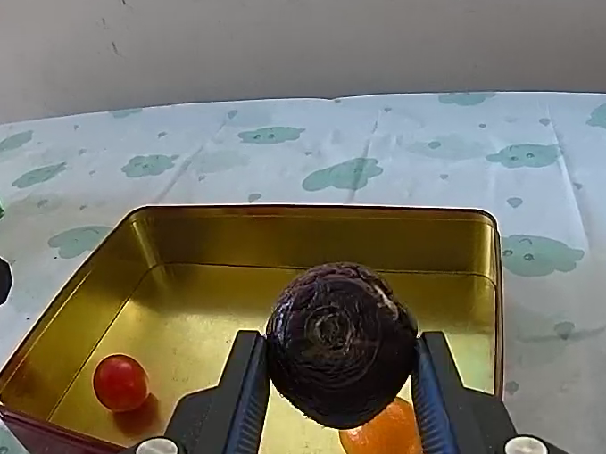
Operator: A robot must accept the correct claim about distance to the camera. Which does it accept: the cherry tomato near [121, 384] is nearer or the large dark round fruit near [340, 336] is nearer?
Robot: The large dark round fruit is nearer
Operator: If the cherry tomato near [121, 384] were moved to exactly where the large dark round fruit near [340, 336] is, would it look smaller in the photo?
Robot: No
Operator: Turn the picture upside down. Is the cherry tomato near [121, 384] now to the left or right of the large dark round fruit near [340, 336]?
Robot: Right
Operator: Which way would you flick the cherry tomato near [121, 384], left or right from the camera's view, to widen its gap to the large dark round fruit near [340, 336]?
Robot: Left
